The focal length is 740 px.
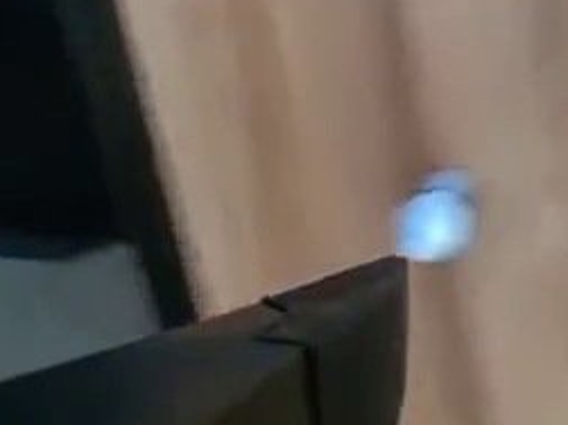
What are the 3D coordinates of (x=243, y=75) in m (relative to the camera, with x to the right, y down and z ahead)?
(-0.012, -0.046, 0.252)

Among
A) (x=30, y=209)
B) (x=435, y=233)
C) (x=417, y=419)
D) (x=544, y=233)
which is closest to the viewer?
(x=435, y=233)

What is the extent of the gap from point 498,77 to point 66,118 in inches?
6.02

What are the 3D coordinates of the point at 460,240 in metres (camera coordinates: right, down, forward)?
(0.059, 0.010, 0.241)

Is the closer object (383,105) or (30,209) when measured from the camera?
(383,105)

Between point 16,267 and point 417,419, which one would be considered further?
point 16,267

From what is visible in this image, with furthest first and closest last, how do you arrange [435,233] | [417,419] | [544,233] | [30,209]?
[30,209], [417,419], [544,233], [435,233]

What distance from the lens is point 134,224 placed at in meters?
0.282

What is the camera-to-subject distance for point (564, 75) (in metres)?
0.215

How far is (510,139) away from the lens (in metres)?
0.226

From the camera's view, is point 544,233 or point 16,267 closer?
point 544,233

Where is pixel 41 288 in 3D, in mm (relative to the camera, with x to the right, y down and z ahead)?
(-88, 28, 305)

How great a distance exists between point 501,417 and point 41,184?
7.31 inches

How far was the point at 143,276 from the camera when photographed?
287 mm

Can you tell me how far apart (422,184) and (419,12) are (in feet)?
0.185

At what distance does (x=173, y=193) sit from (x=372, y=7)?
0.097m

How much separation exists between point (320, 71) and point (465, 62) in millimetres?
48

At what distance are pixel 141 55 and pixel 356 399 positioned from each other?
20.8 cm

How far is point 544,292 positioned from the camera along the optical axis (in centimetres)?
23.7

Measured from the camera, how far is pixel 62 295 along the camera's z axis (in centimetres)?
30.2

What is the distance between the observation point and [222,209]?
0.269 metres

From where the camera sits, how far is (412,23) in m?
0.227

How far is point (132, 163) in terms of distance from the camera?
0.276m
